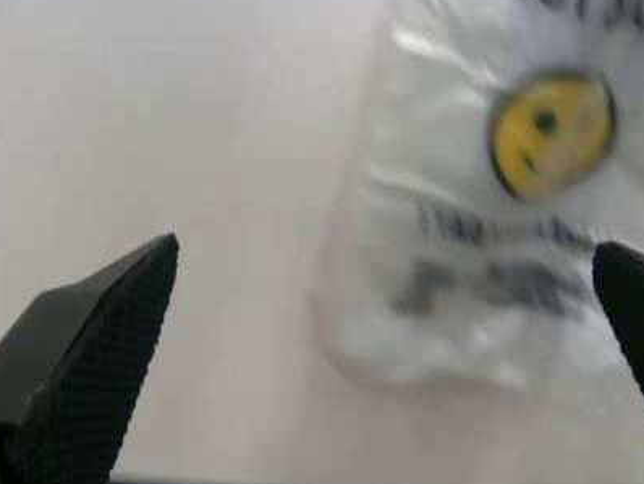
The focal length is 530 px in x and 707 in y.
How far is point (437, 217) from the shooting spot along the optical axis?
1.339 ft

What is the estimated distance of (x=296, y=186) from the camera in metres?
0.420

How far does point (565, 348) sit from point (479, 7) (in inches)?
10.41

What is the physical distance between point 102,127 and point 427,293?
0.887 feet

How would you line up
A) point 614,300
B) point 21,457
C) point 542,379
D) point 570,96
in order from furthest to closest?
point 542,379, point 570,96, point 614,300, point 21,457

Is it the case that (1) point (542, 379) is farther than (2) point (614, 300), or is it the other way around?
(1) point (542, 379)

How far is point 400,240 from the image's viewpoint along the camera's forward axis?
0.410 metres

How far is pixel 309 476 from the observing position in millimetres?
565

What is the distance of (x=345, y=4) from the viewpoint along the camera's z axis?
36.8 centimetres

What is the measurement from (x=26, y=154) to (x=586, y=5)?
0.405 metres

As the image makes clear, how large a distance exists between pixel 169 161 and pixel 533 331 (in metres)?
0.341

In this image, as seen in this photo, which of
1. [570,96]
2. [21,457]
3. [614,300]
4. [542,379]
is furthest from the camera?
[542,379]

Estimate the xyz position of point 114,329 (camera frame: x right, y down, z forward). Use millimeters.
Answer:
(-38, 12, 98)

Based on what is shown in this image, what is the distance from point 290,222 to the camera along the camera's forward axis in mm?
433

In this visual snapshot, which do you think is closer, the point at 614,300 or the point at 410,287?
the point at 614,300

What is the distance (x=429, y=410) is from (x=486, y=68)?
0.282m

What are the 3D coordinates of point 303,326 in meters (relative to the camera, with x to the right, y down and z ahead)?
(-0.016, 0.057, 0.478)

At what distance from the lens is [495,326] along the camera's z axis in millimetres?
476

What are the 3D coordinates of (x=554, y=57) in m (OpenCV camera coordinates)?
(0.167, -0.099, 0.370)

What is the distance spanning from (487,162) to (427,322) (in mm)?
118

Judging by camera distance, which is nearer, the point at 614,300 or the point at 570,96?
the point at 614,300

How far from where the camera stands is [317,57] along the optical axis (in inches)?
14.98

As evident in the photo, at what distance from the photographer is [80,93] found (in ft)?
1.224
